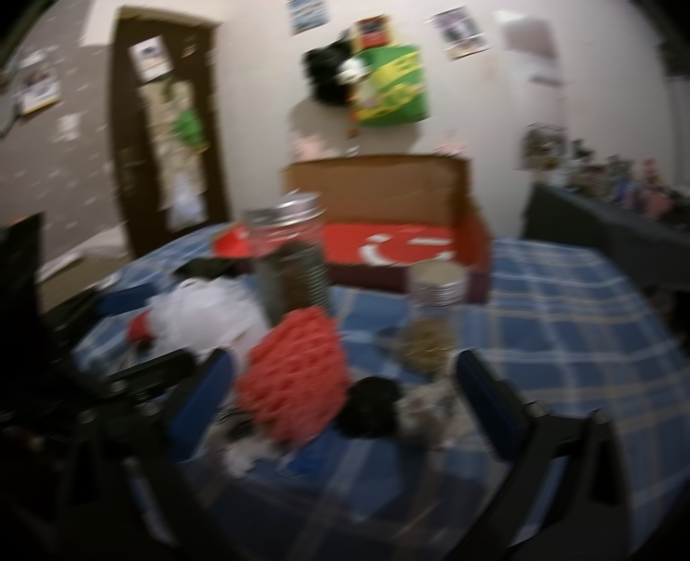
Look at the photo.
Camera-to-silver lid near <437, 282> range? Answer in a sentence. The z-distance from the camera to the silver lid near <437, 282> is 0.16 m.
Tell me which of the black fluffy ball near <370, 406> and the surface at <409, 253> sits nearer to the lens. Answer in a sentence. Looking at the black fluffy ball near <370, 406> and the surface at <409, 253>, what sits nearer the lens is the black fluffy ball near <370, 406>.
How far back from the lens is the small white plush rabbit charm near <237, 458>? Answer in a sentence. The small white plush rabbit charm near <237, 458> has a depth from the camera of 0.12 m.
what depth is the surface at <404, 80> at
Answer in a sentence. The surface at <404, 80> appears at a camera distance of 0.86 m.
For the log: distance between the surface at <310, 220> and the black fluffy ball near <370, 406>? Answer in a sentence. The straight-line distance between the surface at <310, 220> and the black fluffy ball near <370, 406> is 0.12 m.
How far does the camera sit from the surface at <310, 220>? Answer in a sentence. Along the camera's viewing axis, the surface at <310, 220> is 0.18 m out.
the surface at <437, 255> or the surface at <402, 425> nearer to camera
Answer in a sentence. Of the surface at <437, 255> and the surface at <402, 425>, the lower depth value goes to the surface at <402, 425>.
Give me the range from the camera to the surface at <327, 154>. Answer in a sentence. Relative to the camera, the surface at <327, 154> sits at a depth of 1.33 m.
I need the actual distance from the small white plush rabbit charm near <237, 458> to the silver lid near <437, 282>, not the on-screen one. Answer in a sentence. The 3D distance between the small white plush rabbit charm near <237, 458> and the silver lid near <437, 282> comes to 0.16 m.
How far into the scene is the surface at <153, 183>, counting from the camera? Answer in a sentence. The depth of the surface at <153, 183> is 1.09 m.
